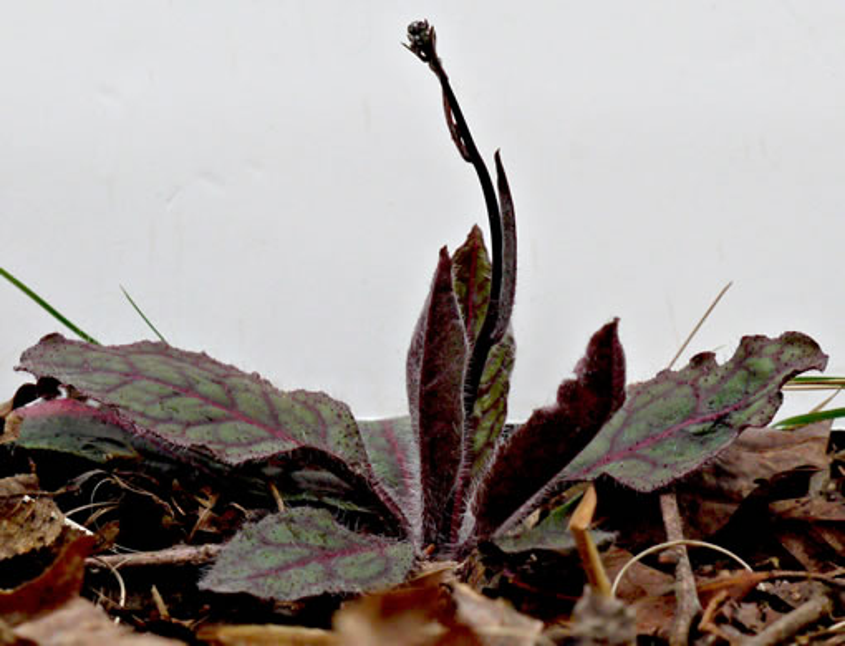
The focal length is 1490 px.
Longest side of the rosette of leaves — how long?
167 mm

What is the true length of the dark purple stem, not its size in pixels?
98 mm

